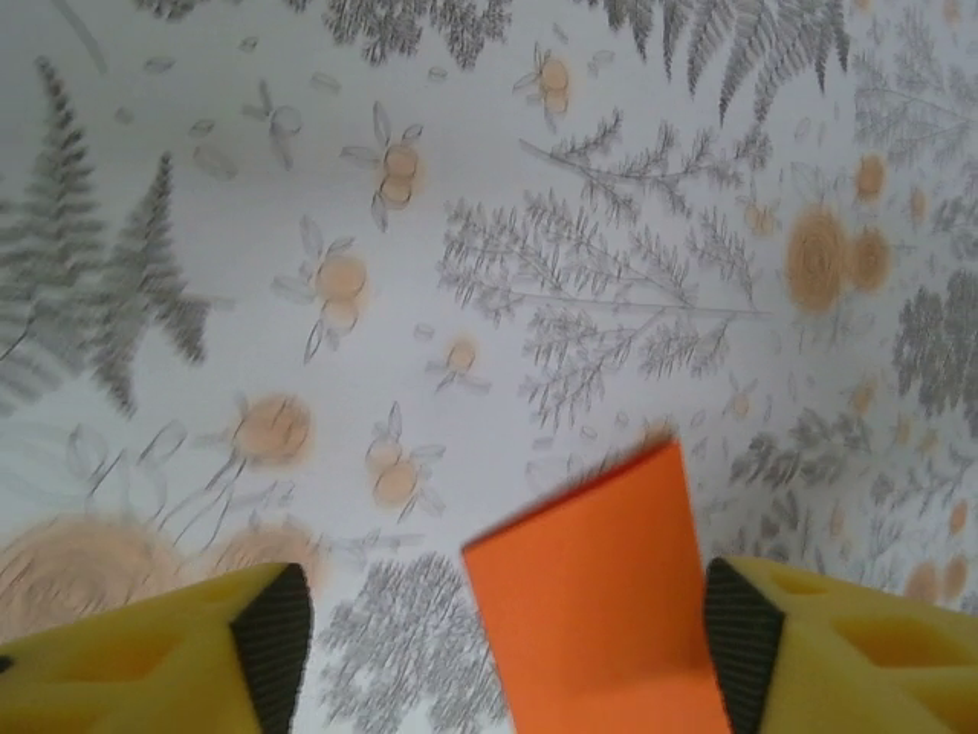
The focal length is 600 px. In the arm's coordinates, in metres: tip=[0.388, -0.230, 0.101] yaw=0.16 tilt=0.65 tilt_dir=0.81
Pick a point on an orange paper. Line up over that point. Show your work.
Orange paper: pixel (589, 584)
Where the gripper would land: (346, 471)
Offset right in the picture ~ 0.086 m
Offset up in the picture ~ -0.054 m
Picture right, in the arm's axes = (cos(yaw), sin(yaw)) = (cos(0.16), sin(0.16)) = (0.987, 0.159)
Picture up, in the arm's axes = (-sin(yaw), cos(yaw)) = (-0.159, 0.987)
Move = offset right * picture right + offset up * picture up = 0.086 * (0.987, 0.159) + (-0.054) * (-0.159, 0.987) = (0.093, -0.040) m
New position = tip + move = (0.388, -0.230) + (0.093, -0.040) = (0.481, -0.270) m
Distance to move = sqrt(0.093**2 + (-0.040)**2) = 0.101 m
Already lined up (within 0.02 m)? 0.101 >= 0.02, so no
